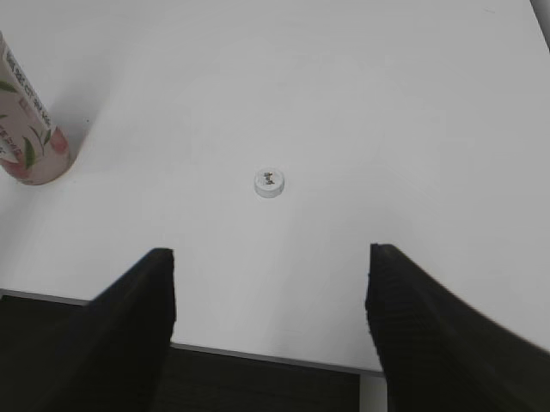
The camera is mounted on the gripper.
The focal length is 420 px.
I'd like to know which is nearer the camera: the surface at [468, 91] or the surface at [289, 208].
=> the surface at [289, 208]
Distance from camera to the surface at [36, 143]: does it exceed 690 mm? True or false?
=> false
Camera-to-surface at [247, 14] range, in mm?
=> 590 mm
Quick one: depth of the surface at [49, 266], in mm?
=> 378 mm
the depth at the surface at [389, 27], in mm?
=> 566 mm
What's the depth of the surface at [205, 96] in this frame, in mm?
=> 499 mm
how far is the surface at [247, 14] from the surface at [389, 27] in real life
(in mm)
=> 196 mm
